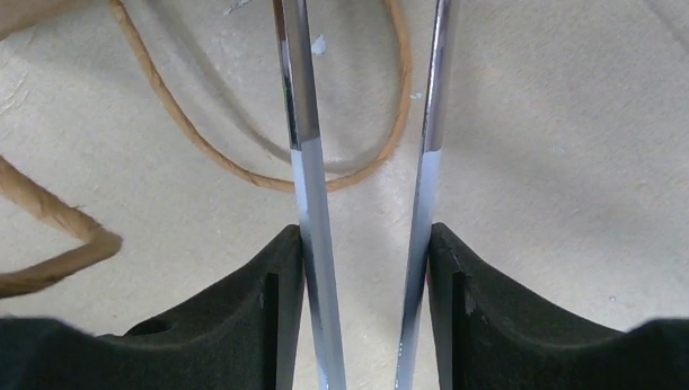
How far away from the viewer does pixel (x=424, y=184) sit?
approximately 18.0 centimetres
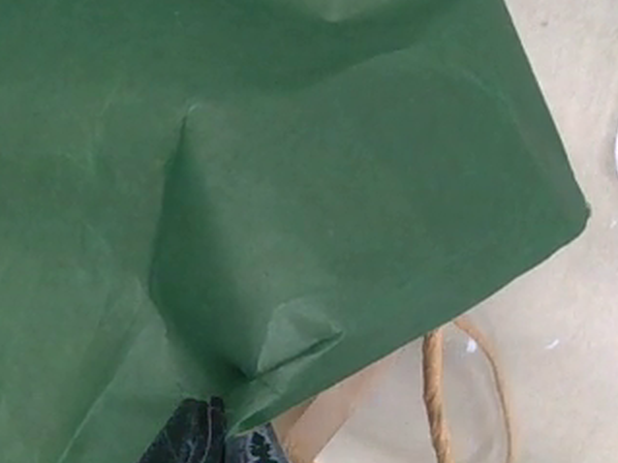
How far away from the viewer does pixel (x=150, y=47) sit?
approximately 24.6 centimetres
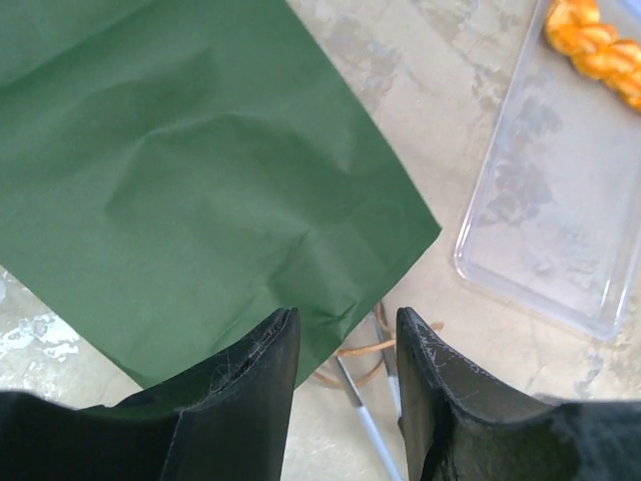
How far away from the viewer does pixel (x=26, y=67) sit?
approximately 22.8 centimetres
